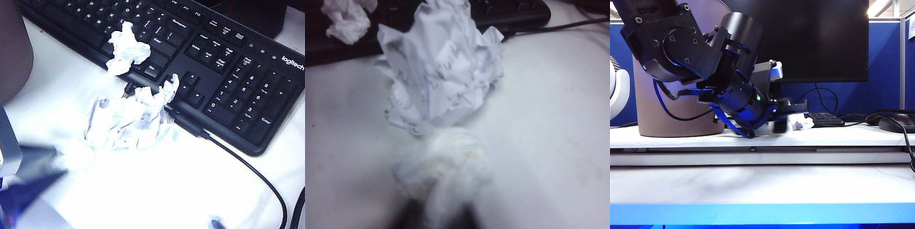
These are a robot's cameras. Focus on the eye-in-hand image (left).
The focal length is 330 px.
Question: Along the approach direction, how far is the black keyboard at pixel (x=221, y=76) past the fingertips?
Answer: ~0.319 m

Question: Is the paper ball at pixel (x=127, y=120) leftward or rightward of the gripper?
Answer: right

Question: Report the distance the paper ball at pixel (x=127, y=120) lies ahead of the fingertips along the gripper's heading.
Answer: ~0.286 m

